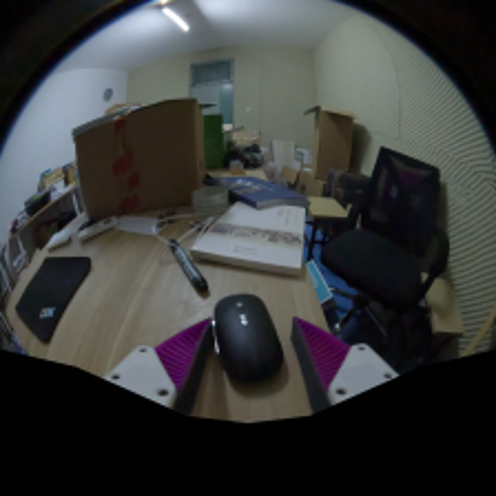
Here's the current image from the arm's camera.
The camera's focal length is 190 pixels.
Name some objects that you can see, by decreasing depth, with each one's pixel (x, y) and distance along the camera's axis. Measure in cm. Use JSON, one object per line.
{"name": "cardboard box", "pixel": [288, 173], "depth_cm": 264.9}
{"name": "cardboard box", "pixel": [308, 184], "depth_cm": 208.4}
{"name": "cardboard box", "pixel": [333, 129], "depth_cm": 151.2}
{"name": "green box", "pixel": [213, 140], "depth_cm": 90.1}
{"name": "black office chair", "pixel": [393, 249], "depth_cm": 80.2}
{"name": "blue book", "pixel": [257, 193], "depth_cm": 49.5}
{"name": "cardboard box", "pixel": [149, 158], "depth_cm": 42.6}
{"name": "white power strip", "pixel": [91, 231], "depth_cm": 38.3}
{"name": "white book", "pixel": [269, 240], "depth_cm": 32.2}
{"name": "black pen", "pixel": [191, 271], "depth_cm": 25.9}
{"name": "black computer mouse", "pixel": [249, 346], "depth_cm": 14.8}

